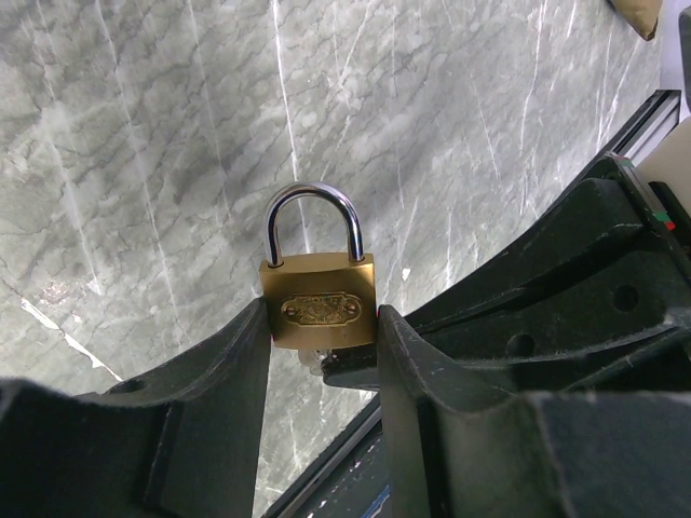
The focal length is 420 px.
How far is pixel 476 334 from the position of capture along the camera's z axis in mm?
143

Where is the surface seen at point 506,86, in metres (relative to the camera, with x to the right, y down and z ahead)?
(0.122, -0.131, 0.315)

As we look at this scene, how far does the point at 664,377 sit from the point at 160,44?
0.217 m

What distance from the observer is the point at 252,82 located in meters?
0.198

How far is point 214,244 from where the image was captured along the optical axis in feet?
0.690

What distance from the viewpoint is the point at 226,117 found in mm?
196

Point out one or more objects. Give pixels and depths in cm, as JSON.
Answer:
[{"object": "steel shackle", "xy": [312, 189], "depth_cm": 12.4}, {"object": "small brass padlock", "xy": [319, 302], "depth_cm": 13.5}]

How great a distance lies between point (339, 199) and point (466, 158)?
216 mm

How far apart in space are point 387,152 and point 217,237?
0.385 ft

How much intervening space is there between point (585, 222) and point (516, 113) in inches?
9.49

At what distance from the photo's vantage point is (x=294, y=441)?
0.287 meters

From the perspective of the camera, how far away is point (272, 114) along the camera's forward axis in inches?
8.22

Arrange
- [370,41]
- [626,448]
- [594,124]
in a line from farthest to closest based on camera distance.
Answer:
[594,124], [370,41], [626,448]

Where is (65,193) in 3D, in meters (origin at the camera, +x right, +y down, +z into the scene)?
(-0.110, -0.027, 0.166)

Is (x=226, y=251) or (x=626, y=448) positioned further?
(x=226, y=251)

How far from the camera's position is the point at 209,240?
8.18 inches

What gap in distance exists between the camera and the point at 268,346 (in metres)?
0.130

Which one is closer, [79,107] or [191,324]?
[79,107]
